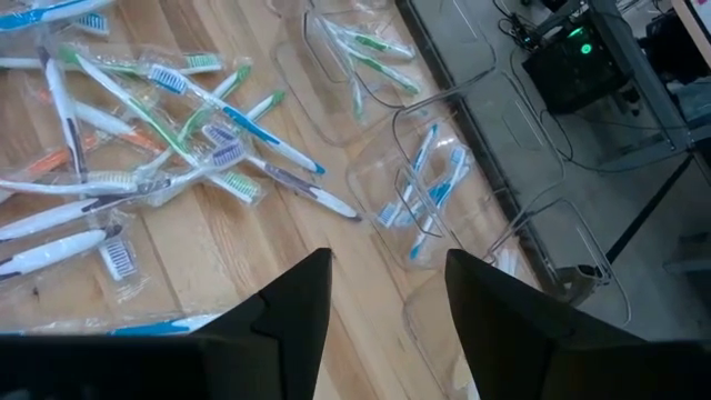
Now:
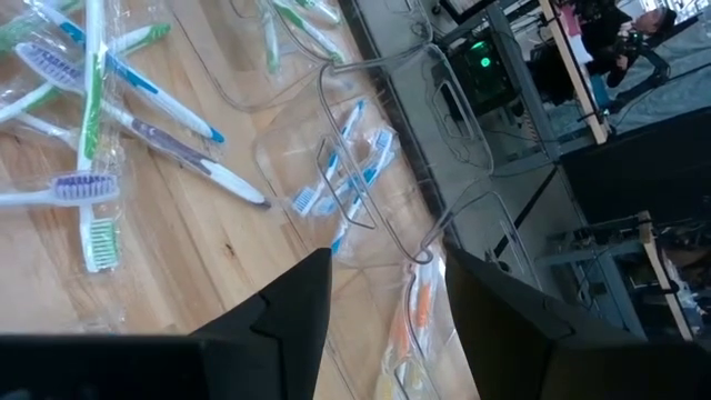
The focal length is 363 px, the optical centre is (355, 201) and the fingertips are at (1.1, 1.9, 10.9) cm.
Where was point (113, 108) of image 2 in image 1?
[253, 157]
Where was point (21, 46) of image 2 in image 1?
[204, 127]
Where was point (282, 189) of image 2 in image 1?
[370, 206]
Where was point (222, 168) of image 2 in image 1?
[325, 192]
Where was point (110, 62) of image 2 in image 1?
[249, 127]
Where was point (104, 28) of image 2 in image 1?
[246, 104]
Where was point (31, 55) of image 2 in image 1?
[210, 132]
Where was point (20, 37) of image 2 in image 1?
[204, 122]
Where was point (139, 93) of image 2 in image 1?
[268, 146]
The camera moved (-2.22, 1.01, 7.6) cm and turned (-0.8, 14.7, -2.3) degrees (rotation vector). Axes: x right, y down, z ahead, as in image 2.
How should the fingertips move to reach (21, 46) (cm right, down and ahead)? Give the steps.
In image 1: (204, 127)
Lens distortion: small
With the camera's turn undone = (204, 127) rotated by (0.8, -14.7, 2.3) degrees = (82, 100)
Shift in x = 82 - 21 = 61 px
Pixels from centre = 82 - 355 = -273 px
Depth = (focal length * move right - pixels from centre * move ahead) / shift = (363 * (-2.22) - (-273) * 7.6) / 61 = (-805.86 - (-2074.8)) / 61 = 1268.94 / 61 = 20.8 cm
Right of the camera ~ -19.3 cm
Down from the camera ~ -8.9 cm
Offset = (right, down, depth) - fingertips = (-19.3, -8.9, 20.8) - (1.1, 1.9, 10.9) = (-20.4, -10.8, 9.9) cm
Between the fingers? no
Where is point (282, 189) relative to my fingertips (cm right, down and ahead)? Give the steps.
In image 1: (370, 206)
Lens distortion: small
With the camera's turn undone = (370, 206) rotated by (0.8, -14.7, 2.3) degrees = (276, 200)
Shift in y = 200 - 189 = 11 px
Pixels from centre = 200 - 201 = -1 px
Depth = (focal length * move down - pixels from centre * move ahead) / shift = (363 * 1.01 - (-1) * 7.6) / 11 = (366.63 - (-7.6)) / 11 = 374.23 / 11 = 34.0 cm
Right of the camera = (x - centre x) * depth / focal length = (282 - 355) * 34.0 / 363 = -6.8 cm
Down from the camera = (y - centre y) * depth / focal length = (189 - 201) * 34.0 / 363 = -1.1 cm
Offset = (right, down, depth) - fingertips = (-6.8, -1.1, 34.0) - (1.1, 1.9, 10.9) = (-7.9, -3.0, 23.1) cm
Between the fingers? no
